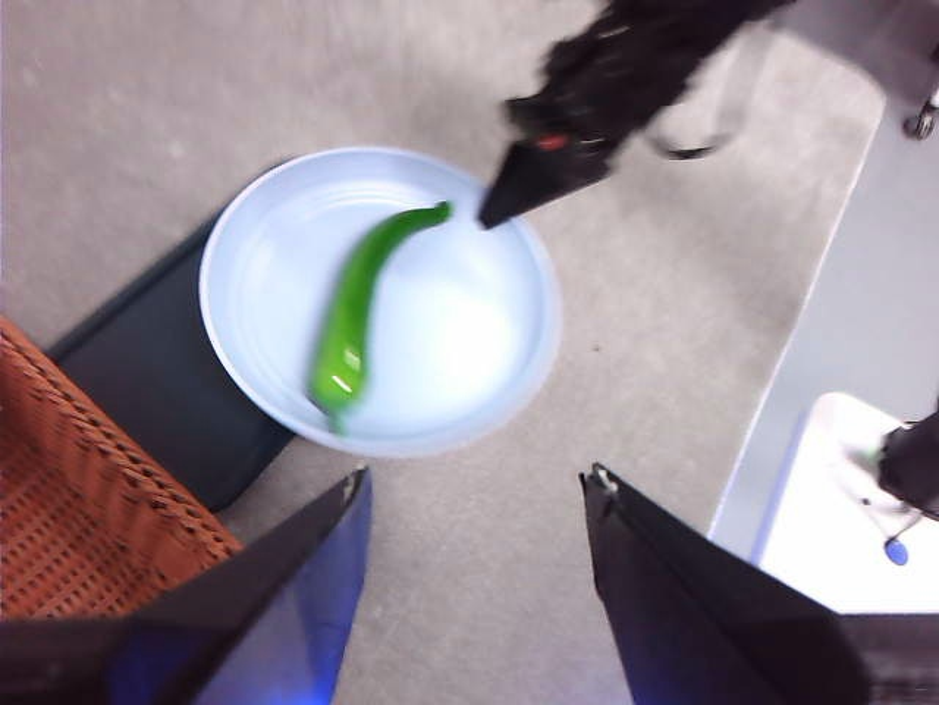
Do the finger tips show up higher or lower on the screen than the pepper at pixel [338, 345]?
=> lower
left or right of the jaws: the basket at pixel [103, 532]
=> left
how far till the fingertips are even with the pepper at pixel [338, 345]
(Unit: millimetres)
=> 292 mm
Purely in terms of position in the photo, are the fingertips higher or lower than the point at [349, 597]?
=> higher
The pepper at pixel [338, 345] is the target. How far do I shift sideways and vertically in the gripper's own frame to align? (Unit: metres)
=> left by 0.093 m and down by 0.075 m
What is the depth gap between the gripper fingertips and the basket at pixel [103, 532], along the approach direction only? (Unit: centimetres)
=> 20.8 cm
